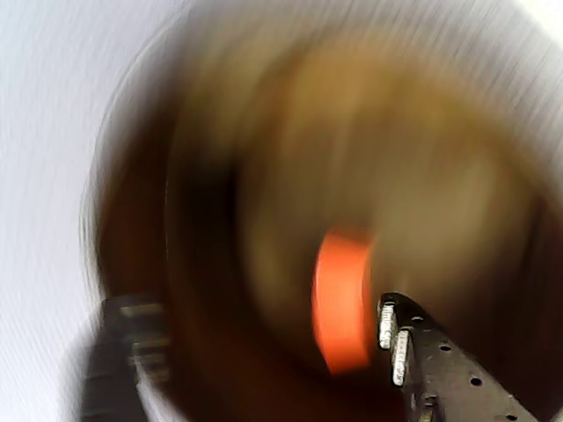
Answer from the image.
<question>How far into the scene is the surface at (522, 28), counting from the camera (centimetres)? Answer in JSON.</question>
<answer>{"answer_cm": 18}</answer>
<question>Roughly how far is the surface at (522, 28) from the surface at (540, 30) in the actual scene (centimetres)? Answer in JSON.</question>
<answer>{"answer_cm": 1}</answer>
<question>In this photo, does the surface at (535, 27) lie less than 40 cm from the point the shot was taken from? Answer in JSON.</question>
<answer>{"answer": true}</answer>
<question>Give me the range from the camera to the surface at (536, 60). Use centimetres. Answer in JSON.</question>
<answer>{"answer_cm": 18}</answer>
